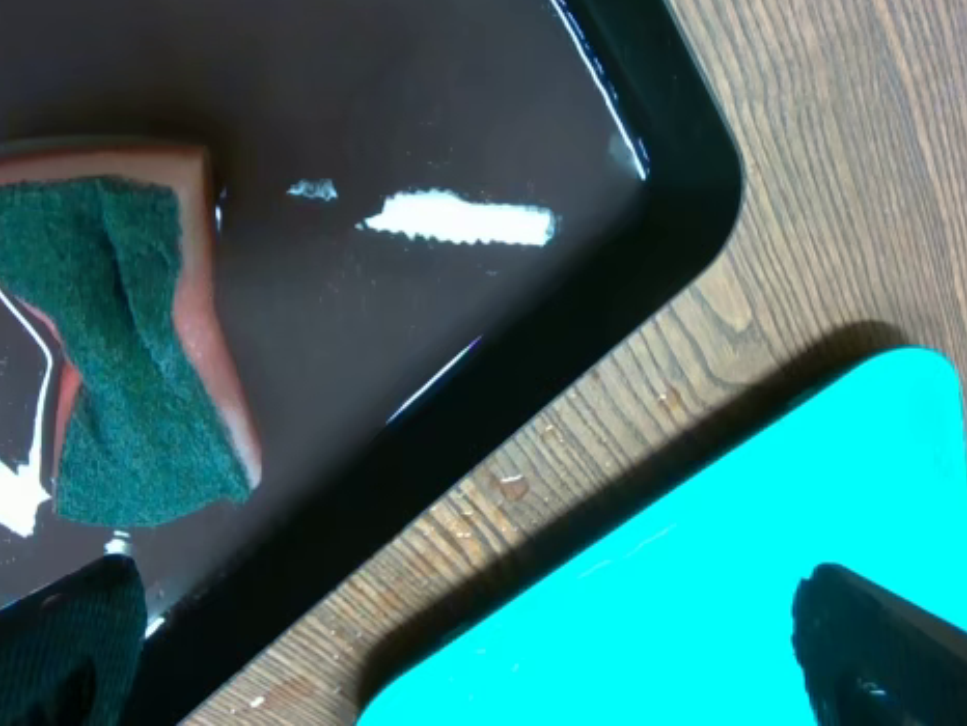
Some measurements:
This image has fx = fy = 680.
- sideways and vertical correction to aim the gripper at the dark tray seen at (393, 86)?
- Depth aside, aligning with the dark tray needs a move of 20 mm left and 58 mm up.
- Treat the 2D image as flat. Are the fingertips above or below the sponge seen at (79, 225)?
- The fingertips appear below the sponge seen at (79, 225) in the 2D image.
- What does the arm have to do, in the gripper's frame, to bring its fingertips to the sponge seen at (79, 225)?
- To land the fingertips on the sponge, translate the gripper 82 mm left, 35 mm up and 68 mm forward.
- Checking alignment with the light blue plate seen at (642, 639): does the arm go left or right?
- With respect to the fingers, the light blue plate is located on the right.
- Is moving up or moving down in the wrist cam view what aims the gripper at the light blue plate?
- For pointing at the light blue plate, the required shift in the wrist image is down.
